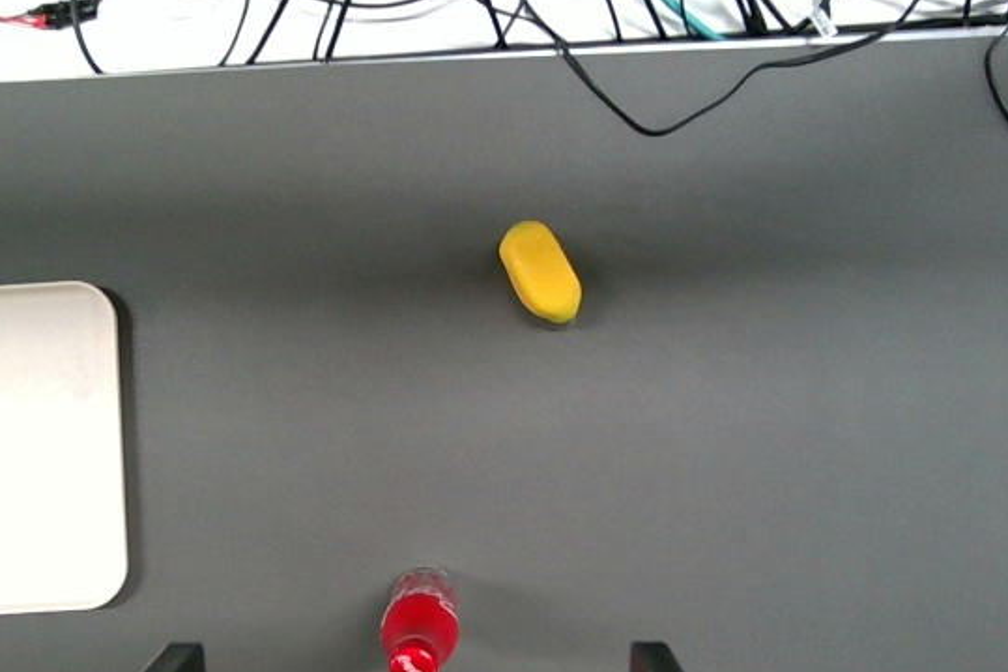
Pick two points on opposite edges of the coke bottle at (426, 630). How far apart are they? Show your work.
Real size ≈ 5.1 cm
Opposite edges: (380, 630), (459, 630)
Apparent size = 459 - 380 = 79 px
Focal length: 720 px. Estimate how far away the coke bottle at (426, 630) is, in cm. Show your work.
Depth = focal length × real size / apparent size = 720 × 5.1 / 79 = 46.5 cm
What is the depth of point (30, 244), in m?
0.597
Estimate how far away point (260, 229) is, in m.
0.600
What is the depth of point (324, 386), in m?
0.596
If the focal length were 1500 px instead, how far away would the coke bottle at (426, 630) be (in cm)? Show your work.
Depth = focal length × real size / apparent size = 1500 × 5.1 / 79 = 96.8 cm
